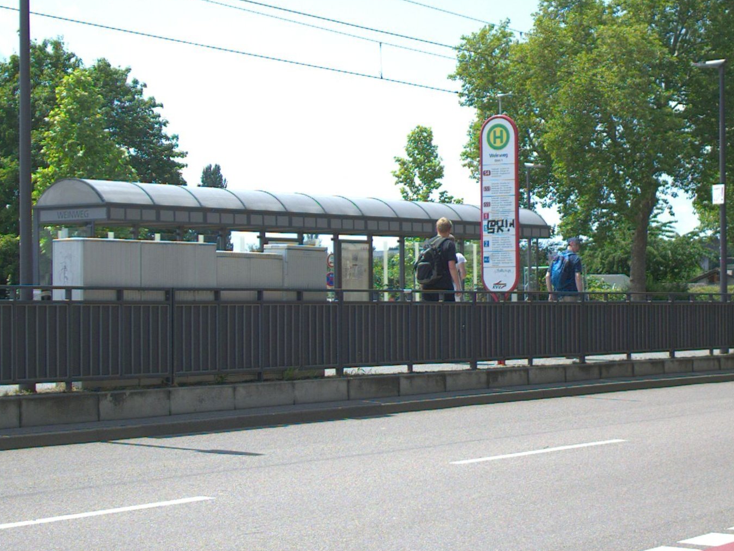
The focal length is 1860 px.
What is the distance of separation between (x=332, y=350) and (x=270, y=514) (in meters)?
8.59

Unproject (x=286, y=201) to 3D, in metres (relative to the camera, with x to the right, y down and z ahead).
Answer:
(-1.63, -1.50, 37.68)

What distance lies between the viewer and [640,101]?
76.6 metres

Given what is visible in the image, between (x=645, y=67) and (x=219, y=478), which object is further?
(x=645, y=67)

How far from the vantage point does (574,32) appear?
79.9 meters

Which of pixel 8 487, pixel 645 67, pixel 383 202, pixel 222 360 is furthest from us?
pixel 645 67

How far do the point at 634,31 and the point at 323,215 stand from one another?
134ft

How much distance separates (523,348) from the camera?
918 inches

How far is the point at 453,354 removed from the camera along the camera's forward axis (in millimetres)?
21900

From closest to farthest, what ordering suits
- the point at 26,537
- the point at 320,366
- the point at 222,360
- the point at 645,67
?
the point at 26,537
the point at 222,360
the point at 320,366
the point at 645,67

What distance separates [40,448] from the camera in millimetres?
15453

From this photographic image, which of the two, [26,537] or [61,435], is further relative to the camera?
[61,435]

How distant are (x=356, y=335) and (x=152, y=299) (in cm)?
322

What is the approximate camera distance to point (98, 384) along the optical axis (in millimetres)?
17078

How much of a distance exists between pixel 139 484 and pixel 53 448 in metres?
2.75

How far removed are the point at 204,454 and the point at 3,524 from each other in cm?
448

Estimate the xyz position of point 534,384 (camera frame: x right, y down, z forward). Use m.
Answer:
(2.07, 1.34, 23.02)

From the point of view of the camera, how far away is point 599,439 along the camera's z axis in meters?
17.1

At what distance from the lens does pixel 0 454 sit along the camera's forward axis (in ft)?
48.8

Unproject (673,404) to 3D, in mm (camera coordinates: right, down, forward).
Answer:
(3605, 1504, 21873)

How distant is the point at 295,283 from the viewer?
19507 millimetres

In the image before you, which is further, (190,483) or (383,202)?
(383,202)

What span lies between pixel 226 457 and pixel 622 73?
64.2m
